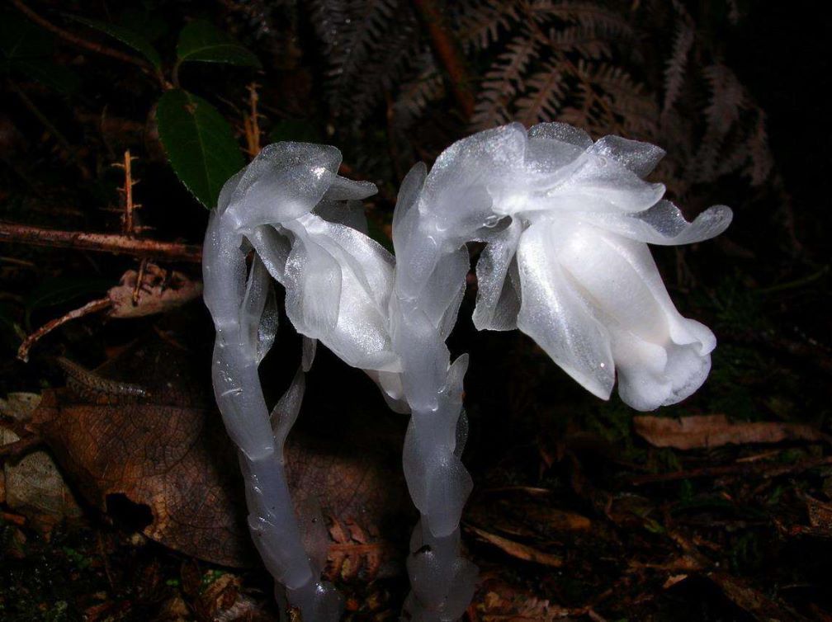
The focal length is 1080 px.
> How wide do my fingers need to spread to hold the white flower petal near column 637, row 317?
1.0 centimeters
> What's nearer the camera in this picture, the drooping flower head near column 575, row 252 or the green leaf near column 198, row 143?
the drooping flower head
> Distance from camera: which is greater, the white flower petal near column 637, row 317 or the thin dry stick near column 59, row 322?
the thin dry stick
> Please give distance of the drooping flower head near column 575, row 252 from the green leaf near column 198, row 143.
8.2 centimeters
